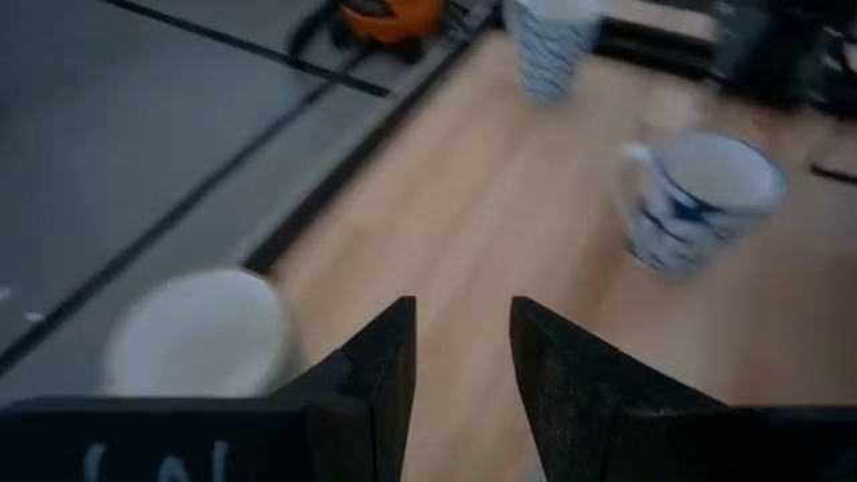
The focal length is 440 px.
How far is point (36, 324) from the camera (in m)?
1.300
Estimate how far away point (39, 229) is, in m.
1.523
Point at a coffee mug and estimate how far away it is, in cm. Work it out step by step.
Position in the image: (715, 186)
Edge pixels: (651, 147), (728, 241)
Apparent size = √((728 − 651)² + (241 − 147)²) = 122 px
Actual size ≈ 9.1 cm
Distance from the camera = focal length × actual size ÷ apparent size = 440 × 9.1 ÷ 122 = 32.8 cm
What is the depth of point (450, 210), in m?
0.440
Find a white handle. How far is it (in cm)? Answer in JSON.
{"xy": [635, 153], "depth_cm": 34.5}
